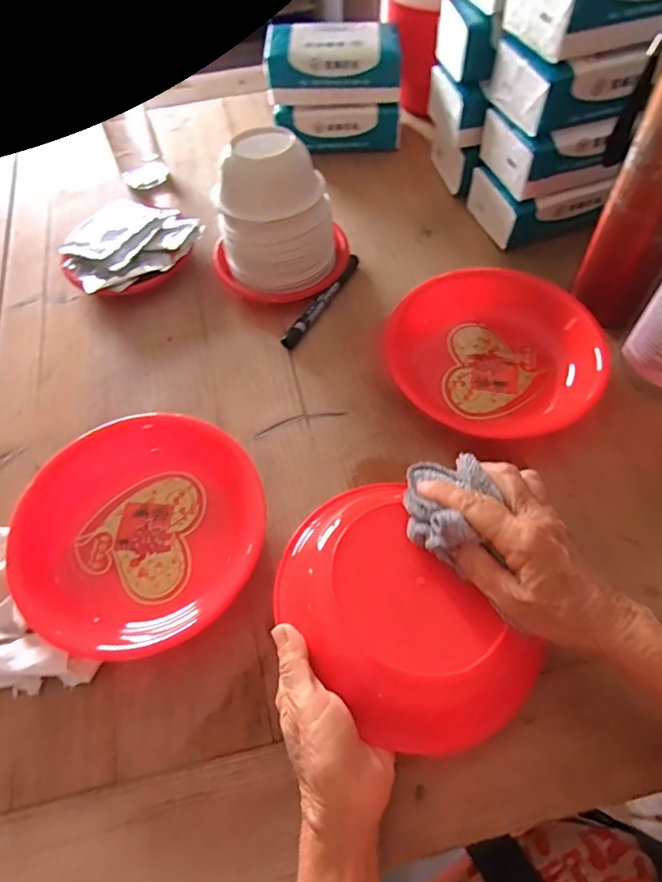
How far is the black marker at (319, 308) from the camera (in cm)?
55.8
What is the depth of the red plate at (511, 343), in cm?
49.3
